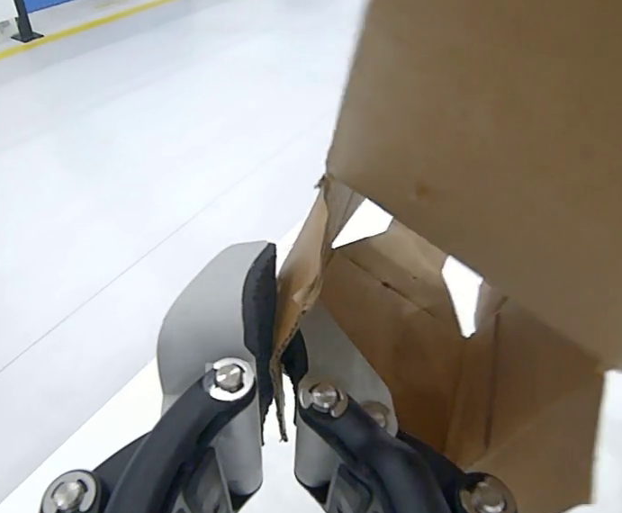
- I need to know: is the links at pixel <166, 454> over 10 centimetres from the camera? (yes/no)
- no
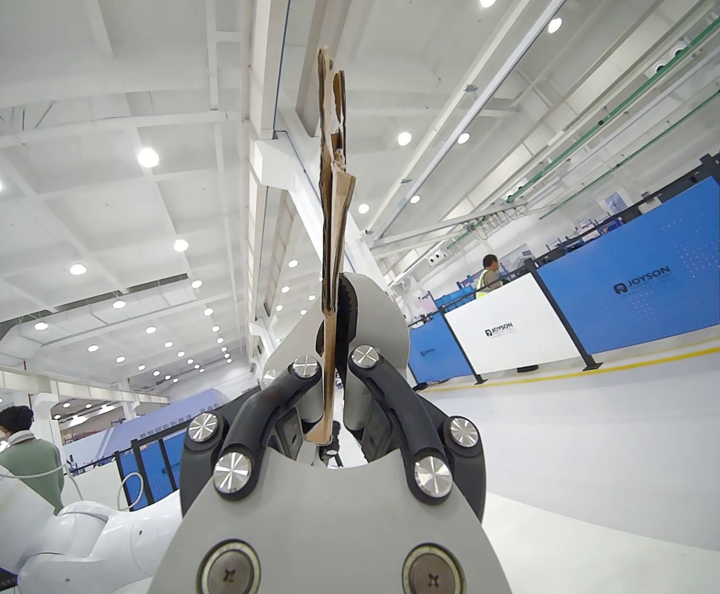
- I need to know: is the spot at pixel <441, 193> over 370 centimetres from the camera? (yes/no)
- yes
